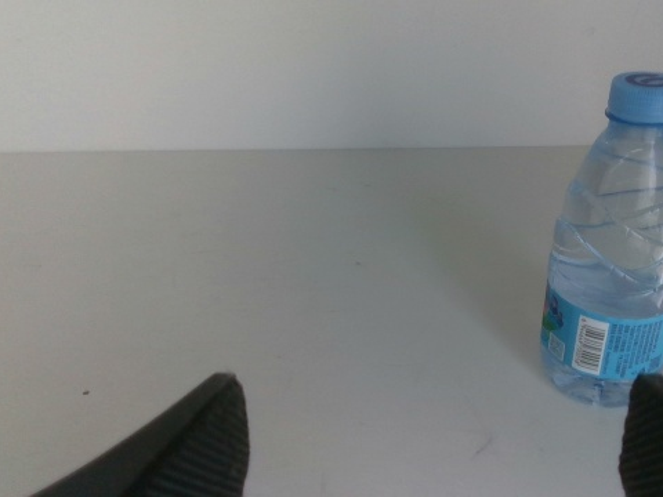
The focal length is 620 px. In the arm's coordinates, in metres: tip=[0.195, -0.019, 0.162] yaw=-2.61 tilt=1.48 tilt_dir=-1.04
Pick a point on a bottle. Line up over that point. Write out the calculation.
Bottle: at (622, 229)
Where the gripper would land: below the image
Gap right in the image: about 0.087 m
Gap up in the image: about 0.156 m
Image right, in the arm's axes = (cos(yaw), sin(yaw)) = (cos(-2.61), sin(-2.61)) = (-0.862, -0.507)
Image up, in the arm's axes = (-sin(yaw), cos(yaw)) = (0.507, -0.862)
Move = gap right * image right + gap up * image up = 0.087 * (-0.862, -0.507) + 0.156 * (0.507, -0.862) = (0.004, -0.179) m
Goal = tip + move = (0.195, -0.019) + (0.004, -0.179) = (0.199, -0.198) m
Length of the move = sqrt(0.004^2 + (-0.179)^2) = 0.179 m
Lined up already (within 0.02 m)? 0.179 >= 0.02, so no
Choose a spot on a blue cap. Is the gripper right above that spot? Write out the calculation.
Blue cap: at (647, 94)
Where the gripper would land: below the image
Gap right in the image: about 0.090 m
Gap up in the image: about 0.157 m
Image right, in the arm's axes = (cos(yaw), sin(yaw)) = (cos(-2.61), sin(-2.61)) = (-0.862, -0.507)
Image up, in the arm's axes = (-sin(yaw), cos(yaw)) = (0.507, -0.862)
Move = gap right * image right + gap up * image up = 0.090 * (-0.862, -0.507) + 0.157 * (0.507, -0.862) = (0.002, -0.181) m
Goal = tip + move = (0.195, -0.019) + (0.002, -0.181) = (0.197, -0.200) m
Length of the move = sqrt(0.002^2 + (-0.181)^2) = 0.181 m
Lined up (within 0.02 m)? 0.181 >= 0.02, so no
